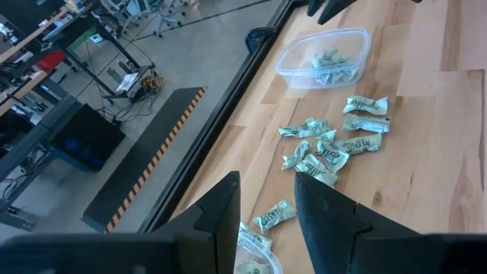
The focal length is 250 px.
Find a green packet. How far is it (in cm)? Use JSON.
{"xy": [370, 124], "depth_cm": 30.9}
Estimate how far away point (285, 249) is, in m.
0.277
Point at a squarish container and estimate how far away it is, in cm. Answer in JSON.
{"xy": [348, 40], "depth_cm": 42.2}
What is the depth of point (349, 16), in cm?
49.3
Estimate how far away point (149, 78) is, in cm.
295.1
